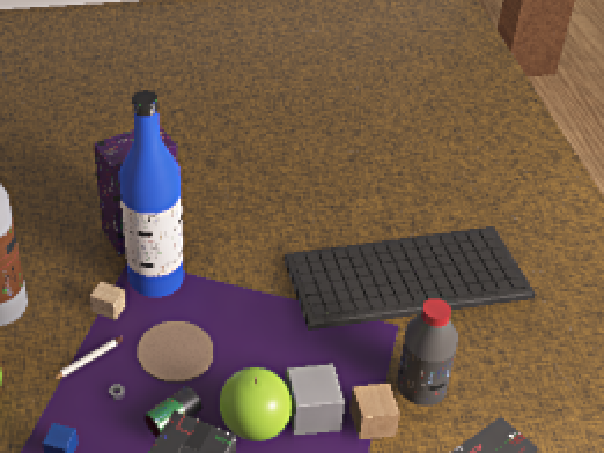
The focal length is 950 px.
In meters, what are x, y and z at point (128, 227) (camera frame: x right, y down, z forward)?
(-0.221, 0.003, 1.201)

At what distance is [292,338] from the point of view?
1237 millimetres

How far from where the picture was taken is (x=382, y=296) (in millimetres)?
1277

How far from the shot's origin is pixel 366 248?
4.400ft

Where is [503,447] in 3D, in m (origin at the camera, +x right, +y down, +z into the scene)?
(0.221, 0.246, 1.146)

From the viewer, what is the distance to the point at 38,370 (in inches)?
46.09

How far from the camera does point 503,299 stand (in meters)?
1.298

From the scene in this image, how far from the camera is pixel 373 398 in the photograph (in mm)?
1126

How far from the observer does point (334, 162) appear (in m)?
1.504

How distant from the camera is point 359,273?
4.281ft

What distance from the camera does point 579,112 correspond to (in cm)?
276.0

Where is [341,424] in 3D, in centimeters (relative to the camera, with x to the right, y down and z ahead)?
(4.2, 22.5, 113.2)

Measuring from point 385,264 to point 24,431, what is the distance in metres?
0.521
